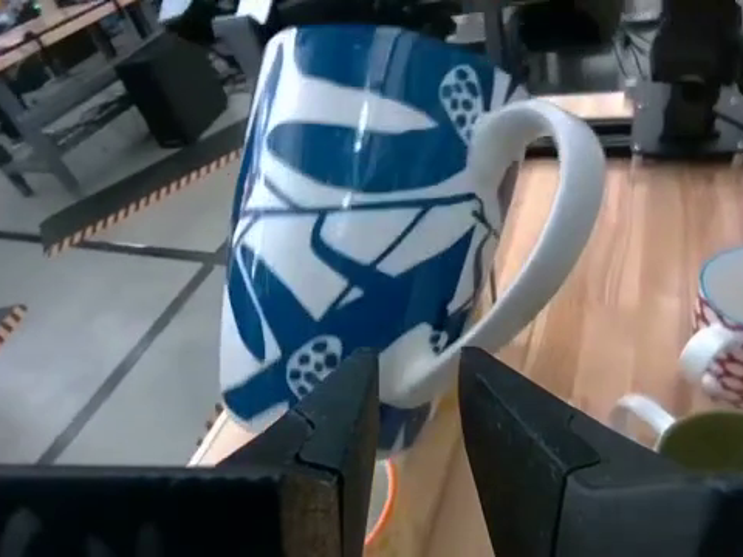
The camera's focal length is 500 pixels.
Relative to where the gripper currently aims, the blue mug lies 14 millimeters to the left and 27 millimeters up.
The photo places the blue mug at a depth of 115 millimeters.
